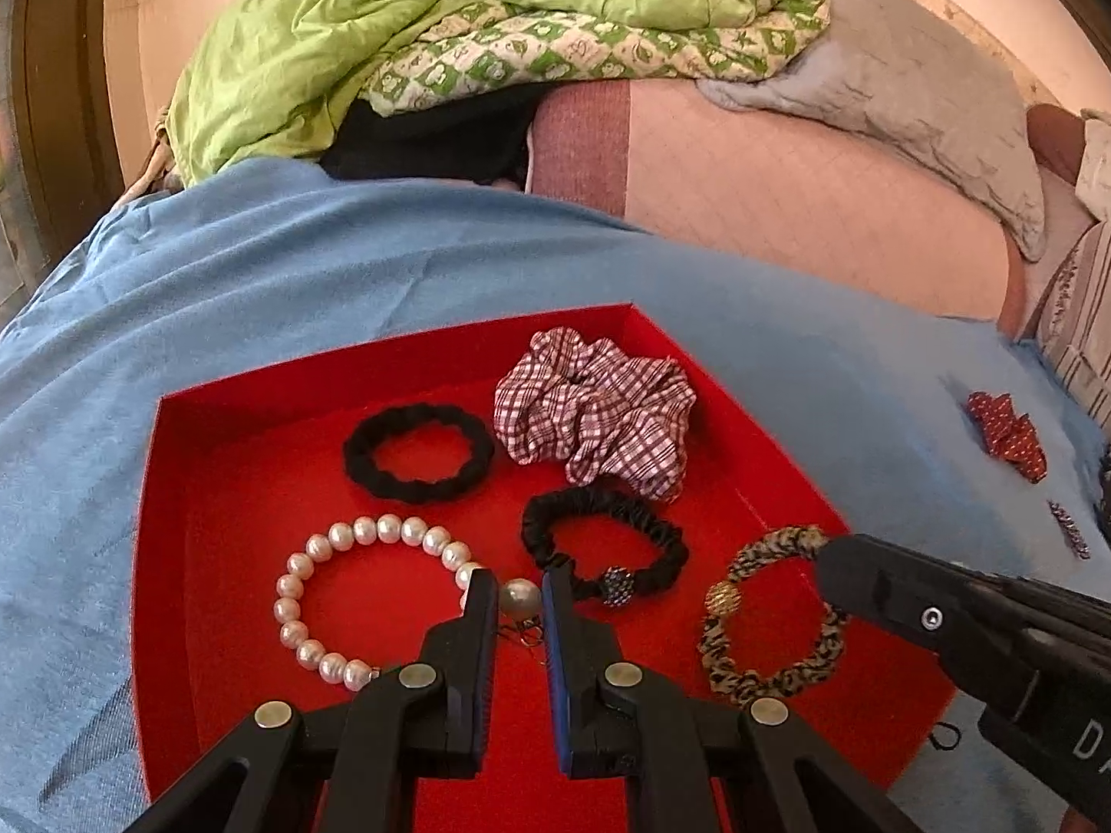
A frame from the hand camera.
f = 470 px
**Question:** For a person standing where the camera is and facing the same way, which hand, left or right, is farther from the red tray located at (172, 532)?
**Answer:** right

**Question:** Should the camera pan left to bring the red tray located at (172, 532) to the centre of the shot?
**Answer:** yes

